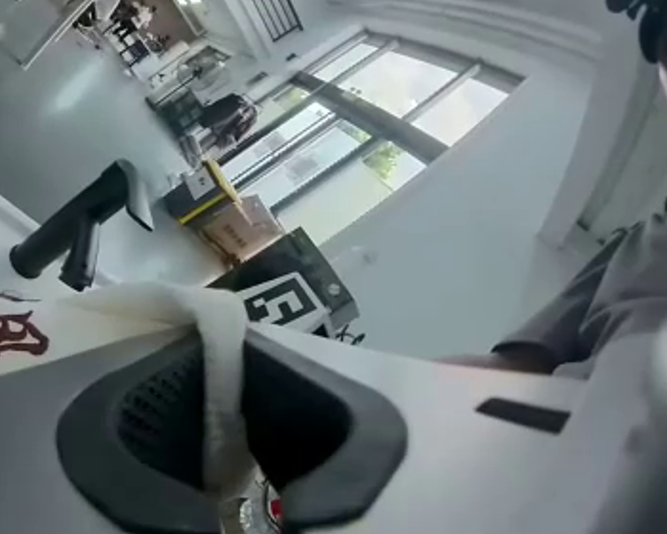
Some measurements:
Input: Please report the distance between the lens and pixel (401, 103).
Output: Maybe 3.779 metres.
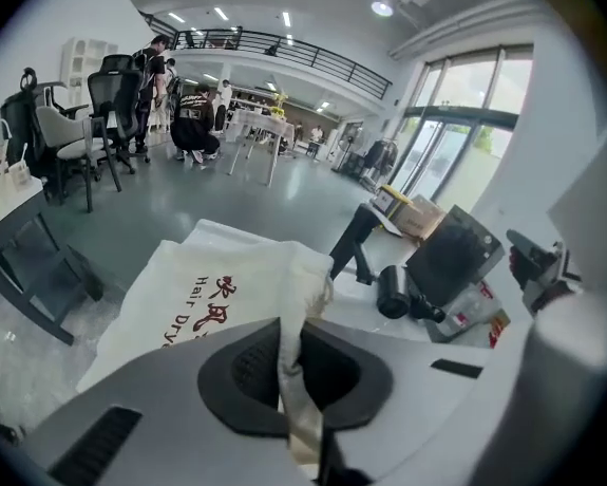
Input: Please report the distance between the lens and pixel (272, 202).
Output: Maybe 1.534 metres.
